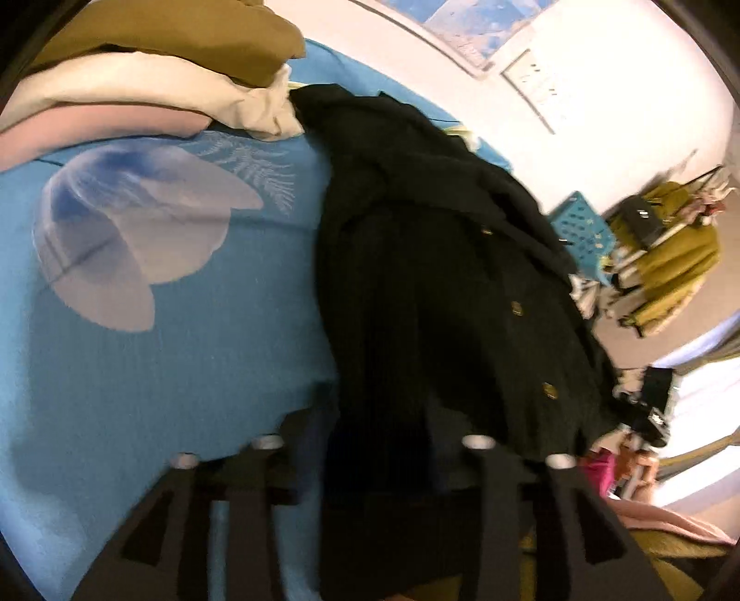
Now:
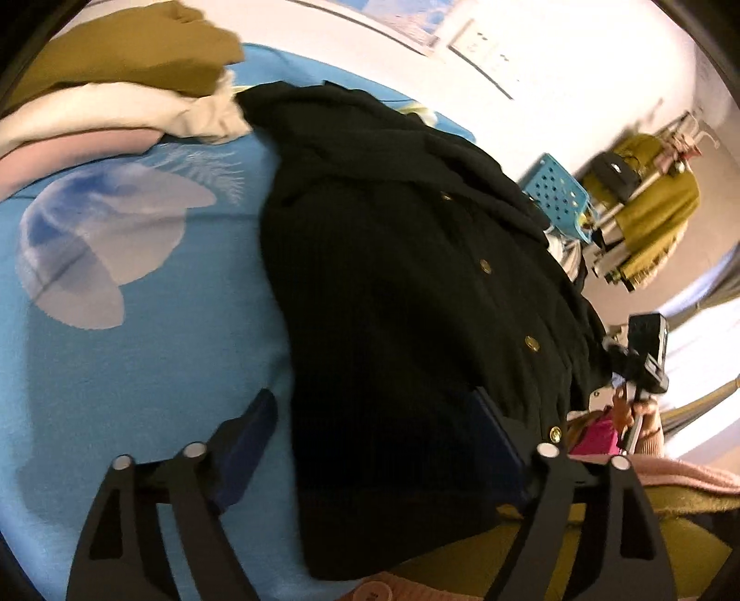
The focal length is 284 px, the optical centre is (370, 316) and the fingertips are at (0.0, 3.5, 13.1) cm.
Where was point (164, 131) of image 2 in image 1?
[214, 117]
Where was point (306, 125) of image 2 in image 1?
[363, 138]
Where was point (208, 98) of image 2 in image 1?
[264, 90]
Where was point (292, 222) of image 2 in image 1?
[349, 242]
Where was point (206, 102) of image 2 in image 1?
[262, 95]
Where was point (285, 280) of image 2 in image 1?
[333, 304]
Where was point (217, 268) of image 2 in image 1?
[260, 281]
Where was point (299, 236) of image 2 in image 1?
[353, 261]
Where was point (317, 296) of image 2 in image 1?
[366, 326]
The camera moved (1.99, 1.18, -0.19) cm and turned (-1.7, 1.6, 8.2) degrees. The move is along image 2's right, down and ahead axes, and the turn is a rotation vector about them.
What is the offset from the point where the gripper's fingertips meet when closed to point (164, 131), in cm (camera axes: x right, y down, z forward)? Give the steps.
Same point in image 1: (214, 117)
Lens distortion: too large to triangulate
Estimated depth ≈ 12.8 cm
Right of the camera ≈ -14.6 cm
Down from the camera ≈ -13.1 cm
From the fingertips = (right, down, depth) − fingertips = (-14.6, -13.1, 12.8) − (0.0, 3.5, 13.1) = (-14.6, -16.6, -0.3) cm
Between the fingers? no
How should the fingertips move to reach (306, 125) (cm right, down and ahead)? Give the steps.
Same point in image 1: (363, 138)
Lens distortion: too large to triangulate
Estimated depth ≈ 19.5 cm
Right of the camera ≈ -5.4 cm
Down from the camera ≈ -16.1 cm
From the fingertips = (right, down, depth) − fingertips = (-5.4, -16.1, 19.5) − (0.0, 3.5, 13.1) = (-5.4, -19.6, 6.4) cm
Between the fingers? no
